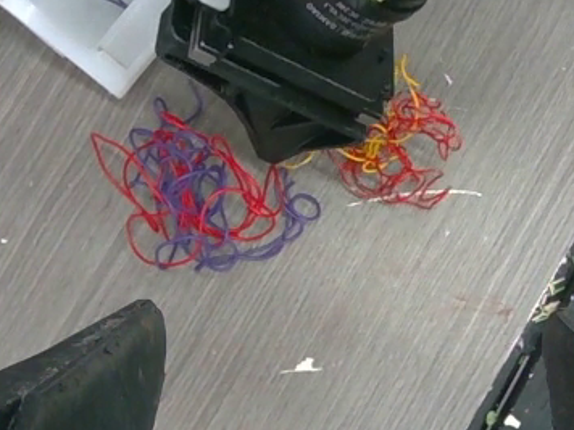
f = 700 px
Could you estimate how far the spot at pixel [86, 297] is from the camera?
41.5cm from the camera.
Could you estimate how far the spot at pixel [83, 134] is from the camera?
42.5cm from the camera.
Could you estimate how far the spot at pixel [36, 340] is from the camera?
41.4cm from the camera.
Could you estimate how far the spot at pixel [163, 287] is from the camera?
41.3cm from the camera.
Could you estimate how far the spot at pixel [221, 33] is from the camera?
26.0cm from the camera.
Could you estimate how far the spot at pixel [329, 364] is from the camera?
40.3cm from the camera.
